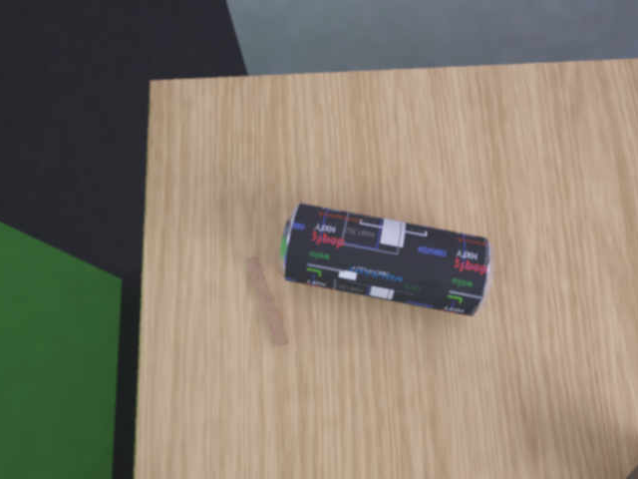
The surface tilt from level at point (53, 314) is 90°.
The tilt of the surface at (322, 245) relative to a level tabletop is 11°.
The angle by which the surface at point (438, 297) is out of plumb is 34°.
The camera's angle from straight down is 15°.
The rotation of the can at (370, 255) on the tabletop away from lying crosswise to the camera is 12°.
